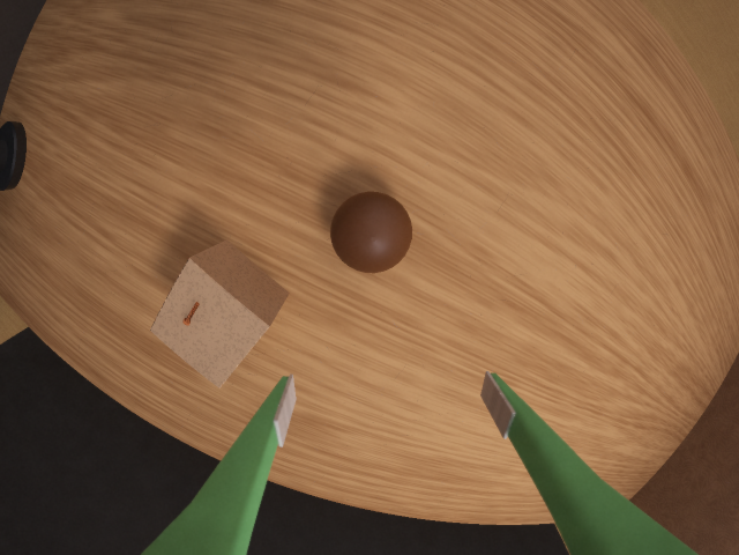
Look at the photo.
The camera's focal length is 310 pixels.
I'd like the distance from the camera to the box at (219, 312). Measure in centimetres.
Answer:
Around 18.0cm.
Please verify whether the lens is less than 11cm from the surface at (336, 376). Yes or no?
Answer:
No.
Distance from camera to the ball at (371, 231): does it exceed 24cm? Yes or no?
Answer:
No.
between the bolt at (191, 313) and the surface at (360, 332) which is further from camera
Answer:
The surface at (360, 332).
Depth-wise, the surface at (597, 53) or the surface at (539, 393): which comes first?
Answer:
The surface at (597, 53).
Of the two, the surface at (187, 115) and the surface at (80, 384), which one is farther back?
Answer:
The surface at (80, 384).
